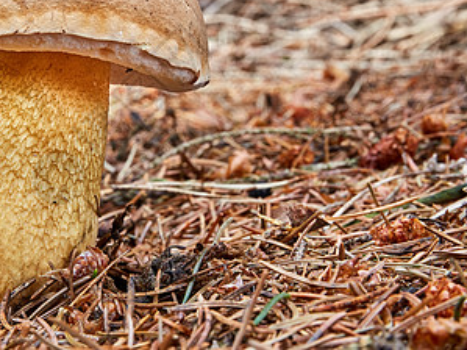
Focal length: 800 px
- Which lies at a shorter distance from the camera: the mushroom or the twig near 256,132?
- The mushroom.
